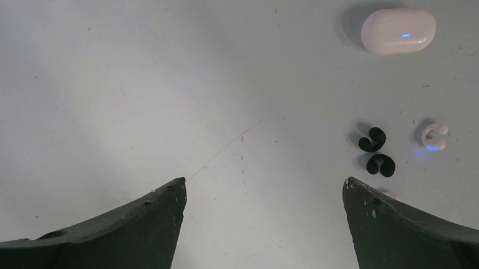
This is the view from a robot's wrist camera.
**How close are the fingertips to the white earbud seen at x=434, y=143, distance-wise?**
0.210 m

